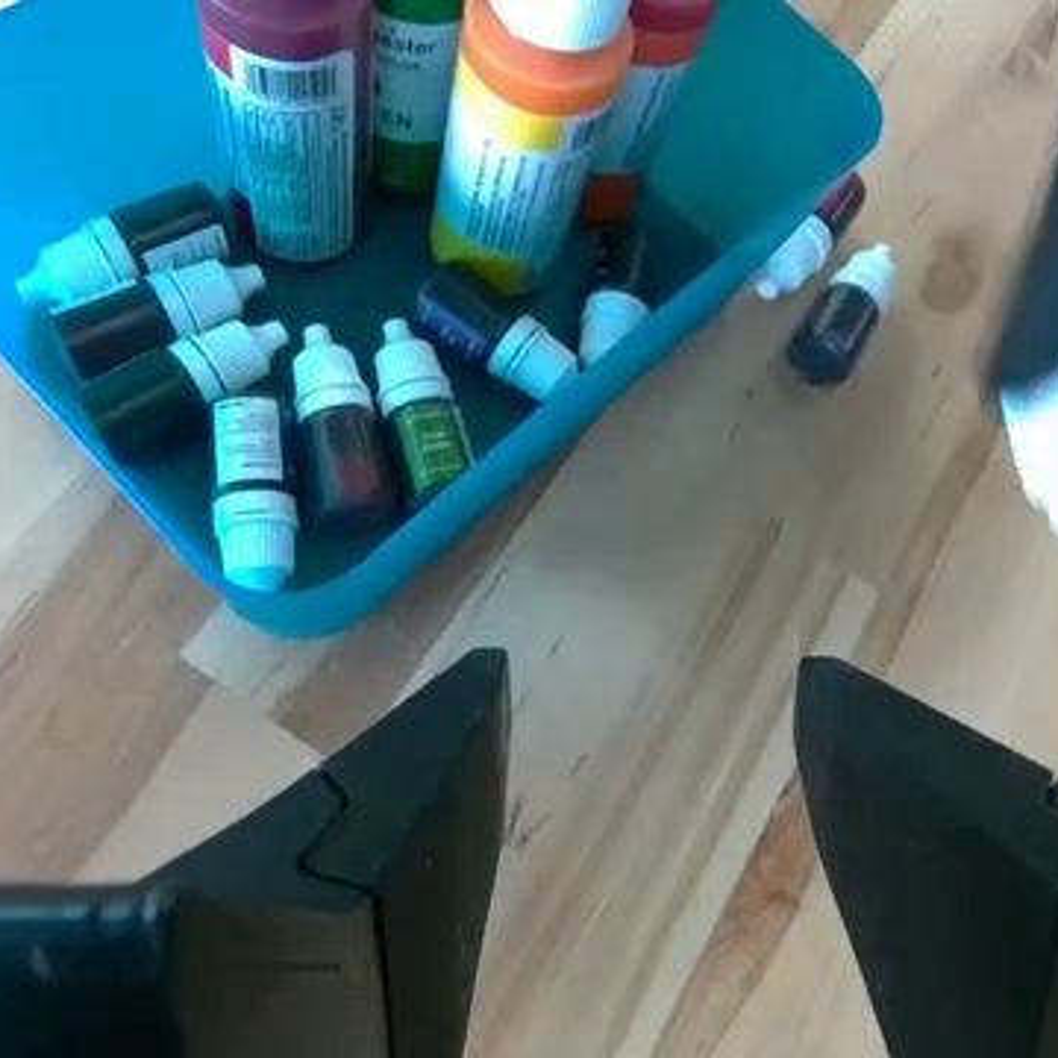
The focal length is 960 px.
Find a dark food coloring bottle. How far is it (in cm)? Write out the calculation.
Location: (339, 442)
Edge pixels: (332, 342), (353, 526)
Apparent size = √((353 - 332)² + (526 - 342)²) = 185 px
Actual size ≈ 4.4 cm
Distance from the camera = focal length · actual size / apparent size = 960 · 4.4 / 185 = 22.8 cm
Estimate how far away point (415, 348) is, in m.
0.227
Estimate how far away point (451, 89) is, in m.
0.222
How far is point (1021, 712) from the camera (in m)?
0.251
